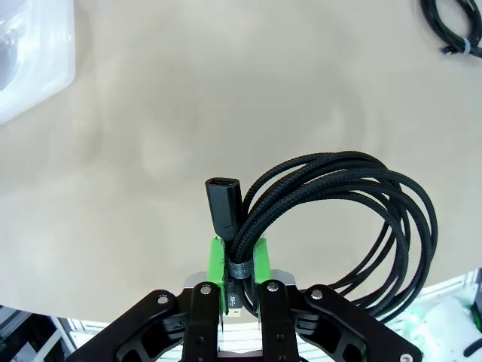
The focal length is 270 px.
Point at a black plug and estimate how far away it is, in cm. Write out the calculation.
Location: (224, 203)
Opposite edges: (221, 178), (230, 241)
Size in the image = sqrt((230 - 221)^2 + (241 - 178)^2) = 64 px
Actual size: about 3.2 cm
Distance from the camera = focal length * actual size / size in the image = 270 * 3.2 / 64 = 13.5 cm
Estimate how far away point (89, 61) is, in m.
0.286
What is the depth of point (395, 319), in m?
0.505
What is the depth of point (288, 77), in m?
0.286
